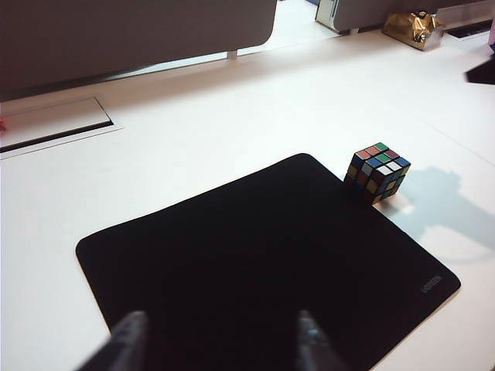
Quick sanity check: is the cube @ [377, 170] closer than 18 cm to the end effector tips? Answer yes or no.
no
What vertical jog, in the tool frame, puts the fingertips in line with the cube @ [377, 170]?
13.1 cm down
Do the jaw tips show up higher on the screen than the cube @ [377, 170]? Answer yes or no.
no
